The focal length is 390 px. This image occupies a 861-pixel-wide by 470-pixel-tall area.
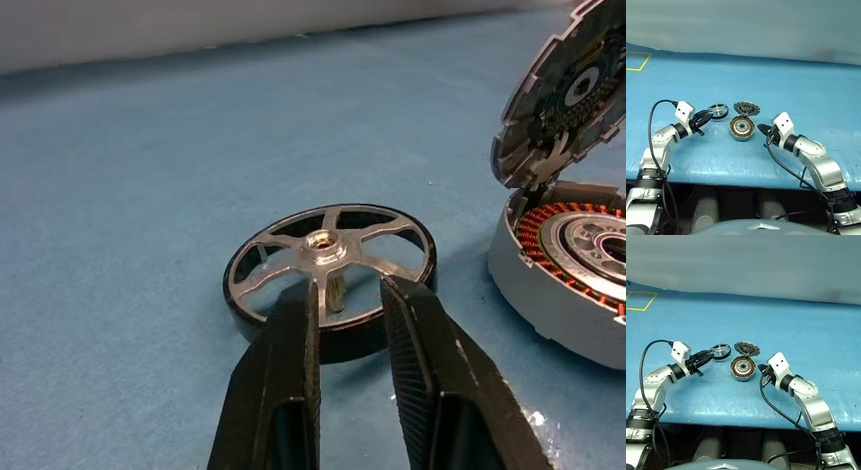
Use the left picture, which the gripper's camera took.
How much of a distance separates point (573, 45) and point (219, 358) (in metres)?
0.164

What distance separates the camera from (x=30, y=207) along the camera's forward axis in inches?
8.51

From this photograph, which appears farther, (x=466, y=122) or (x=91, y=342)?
(x=466, y=122)

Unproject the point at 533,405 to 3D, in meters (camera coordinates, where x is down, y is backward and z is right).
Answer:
(0.056, -0.132, 0.076)

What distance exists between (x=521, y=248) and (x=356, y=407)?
85 mm

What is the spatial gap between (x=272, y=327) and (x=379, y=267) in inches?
2.88

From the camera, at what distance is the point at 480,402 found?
0.197 feet

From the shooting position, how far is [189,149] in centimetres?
27.1

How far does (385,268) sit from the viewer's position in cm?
14.2

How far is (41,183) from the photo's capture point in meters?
0.236

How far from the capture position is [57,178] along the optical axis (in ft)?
0.792

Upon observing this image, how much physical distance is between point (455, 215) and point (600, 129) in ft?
0.251

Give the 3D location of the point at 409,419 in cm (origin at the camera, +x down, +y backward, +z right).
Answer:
(3.4, -7.4, 1.9)

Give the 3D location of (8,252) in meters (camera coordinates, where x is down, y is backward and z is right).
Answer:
(0.004, -0.187, -0.150)

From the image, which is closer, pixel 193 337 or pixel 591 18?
pixel 591 18

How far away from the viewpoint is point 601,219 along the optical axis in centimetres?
16.7

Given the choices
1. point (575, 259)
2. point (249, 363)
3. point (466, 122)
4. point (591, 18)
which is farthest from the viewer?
point (466, 122)

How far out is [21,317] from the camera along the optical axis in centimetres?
15.9

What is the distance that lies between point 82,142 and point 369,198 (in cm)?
21.5

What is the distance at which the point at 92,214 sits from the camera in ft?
0.703

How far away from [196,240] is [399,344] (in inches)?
5.70

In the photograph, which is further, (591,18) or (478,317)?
(478,317)

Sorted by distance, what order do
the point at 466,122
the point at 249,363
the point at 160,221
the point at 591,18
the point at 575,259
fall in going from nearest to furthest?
the point at 249,363 < the point at 591,18 < the point at 575,259 < the point at 160,221 < the point at 466,122
